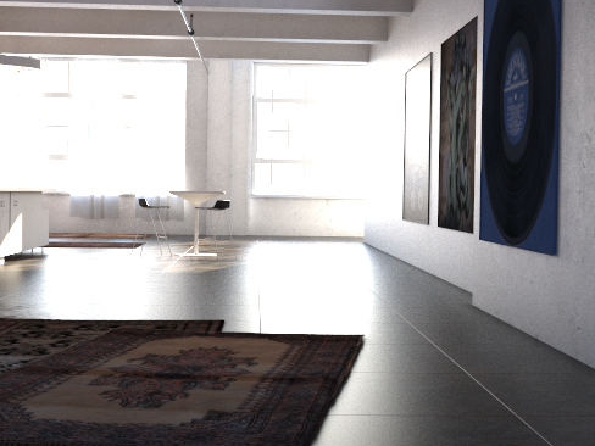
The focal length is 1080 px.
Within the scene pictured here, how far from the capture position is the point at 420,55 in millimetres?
14106

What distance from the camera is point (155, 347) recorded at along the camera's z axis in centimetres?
633

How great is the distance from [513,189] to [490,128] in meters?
0.96

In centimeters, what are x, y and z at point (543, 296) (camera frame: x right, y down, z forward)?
(162, 48, 709)

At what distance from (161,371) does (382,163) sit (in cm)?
1292

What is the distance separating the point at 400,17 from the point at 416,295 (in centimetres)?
704

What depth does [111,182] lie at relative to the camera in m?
23.0

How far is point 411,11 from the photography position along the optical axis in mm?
14821

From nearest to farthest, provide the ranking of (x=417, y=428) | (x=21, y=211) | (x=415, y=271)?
(x=417, y=428)
(x=415, y=271)
(x=21, y=211)

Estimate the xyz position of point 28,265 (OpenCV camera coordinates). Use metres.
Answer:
(-3.32, 0.52, 13.42)

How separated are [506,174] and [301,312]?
1.94m

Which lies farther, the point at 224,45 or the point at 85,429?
the point at 224,45

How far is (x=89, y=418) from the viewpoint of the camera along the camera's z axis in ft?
14.4

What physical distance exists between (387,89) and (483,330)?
10.5m

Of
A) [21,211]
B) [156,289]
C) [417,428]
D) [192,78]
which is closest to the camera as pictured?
[417,428]

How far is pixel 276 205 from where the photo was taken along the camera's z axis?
23.5m

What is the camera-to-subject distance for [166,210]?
75.7 ft

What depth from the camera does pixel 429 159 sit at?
13159 mm

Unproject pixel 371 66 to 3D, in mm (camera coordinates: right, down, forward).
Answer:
(1384, -2941, 20178)

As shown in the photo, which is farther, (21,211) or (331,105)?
(331,105)

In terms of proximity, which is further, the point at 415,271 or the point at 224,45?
the point at 224,45

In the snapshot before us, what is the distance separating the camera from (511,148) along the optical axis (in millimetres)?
7972

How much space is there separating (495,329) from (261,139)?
16.2m
